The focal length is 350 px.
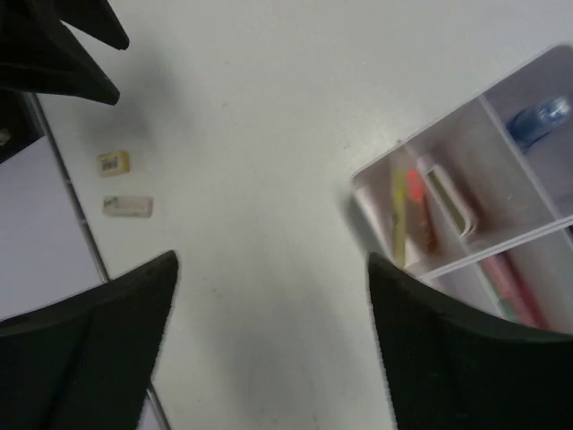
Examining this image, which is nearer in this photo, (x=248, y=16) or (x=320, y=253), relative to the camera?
(x=320, y=253)

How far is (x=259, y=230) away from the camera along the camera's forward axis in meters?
0.362

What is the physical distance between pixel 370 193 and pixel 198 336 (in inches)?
8.93

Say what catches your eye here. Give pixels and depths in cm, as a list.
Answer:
- box (380,174): 29.4 cm
- pink marker (512,279): 29.8 cm

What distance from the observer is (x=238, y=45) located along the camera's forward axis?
0.383 m

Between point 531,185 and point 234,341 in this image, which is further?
point 234,341

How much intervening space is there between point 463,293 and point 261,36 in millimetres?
328

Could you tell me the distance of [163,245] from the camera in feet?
1.248

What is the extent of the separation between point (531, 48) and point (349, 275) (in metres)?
0.276

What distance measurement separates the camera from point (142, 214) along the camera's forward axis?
381mm

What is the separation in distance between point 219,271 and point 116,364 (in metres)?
0.271

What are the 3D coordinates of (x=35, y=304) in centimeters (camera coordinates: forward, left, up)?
(40.1, 29.1, -9.7)

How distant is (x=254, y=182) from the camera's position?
1.204 feet

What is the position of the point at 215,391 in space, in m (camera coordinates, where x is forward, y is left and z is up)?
(0.357, 0.073, -0.176)

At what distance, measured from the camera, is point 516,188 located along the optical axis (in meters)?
0.237

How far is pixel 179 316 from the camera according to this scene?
0.370 m

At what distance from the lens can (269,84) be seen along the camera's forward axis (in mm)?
373

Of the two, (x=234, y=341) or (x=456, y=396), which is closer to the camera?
(x=456, y=396)
